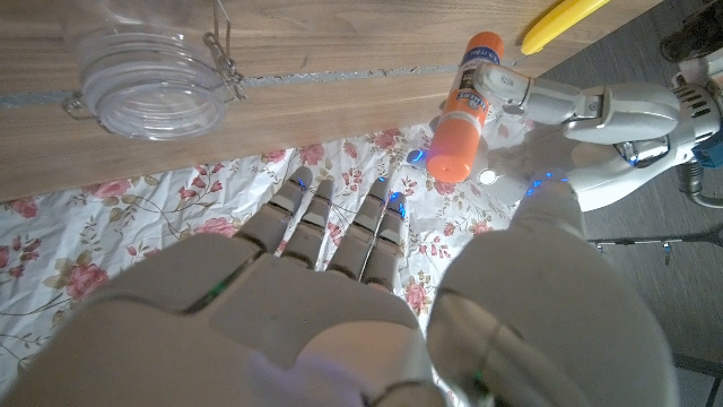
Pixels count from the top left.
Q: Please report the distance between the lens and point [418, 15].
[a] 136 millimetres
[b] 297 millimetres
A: [b]
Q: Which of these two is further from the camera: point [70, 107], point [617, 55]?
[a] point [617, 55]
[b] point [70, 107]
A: [a]
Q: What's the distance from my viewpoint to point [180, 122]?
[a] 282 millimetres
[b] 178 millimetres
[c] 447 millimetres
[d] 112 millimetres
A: [b]
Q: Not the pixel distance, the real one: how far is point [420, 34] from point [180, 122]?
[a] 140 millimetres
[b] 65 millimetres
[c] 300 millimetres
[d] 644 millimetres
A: [c]
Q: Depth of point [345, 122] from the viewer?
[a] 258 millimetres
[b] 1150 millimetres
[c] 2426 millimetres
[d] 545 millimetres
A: [d]
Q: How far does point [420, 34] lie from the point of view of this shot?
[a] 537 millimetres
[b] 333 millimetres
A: [b]
